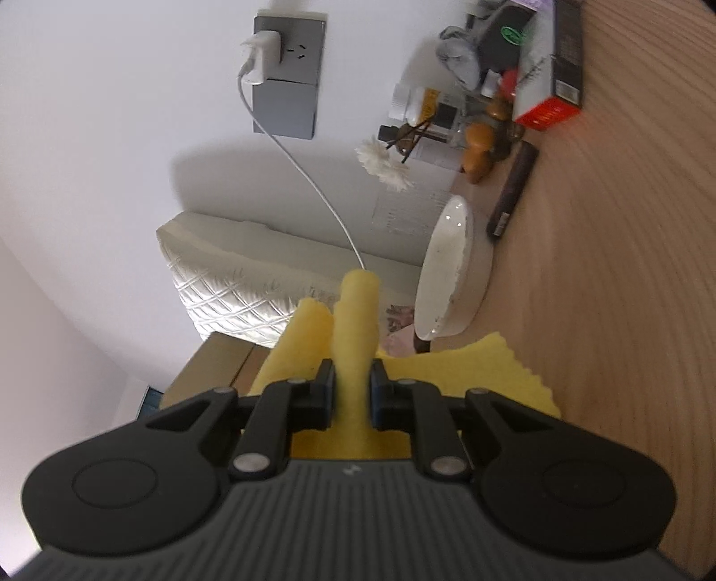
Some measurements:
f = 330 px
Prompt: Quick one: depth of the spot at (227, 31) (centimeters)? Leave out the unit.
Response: 29.3

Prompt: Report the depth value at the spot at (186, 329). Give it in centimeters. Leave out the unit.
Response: 106.0

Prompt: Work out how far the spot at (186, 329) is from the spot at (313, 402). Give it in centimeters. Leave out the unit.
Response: 112.3

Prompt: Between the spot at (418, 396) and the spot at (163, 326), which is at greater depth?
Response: spot at (163, 326)

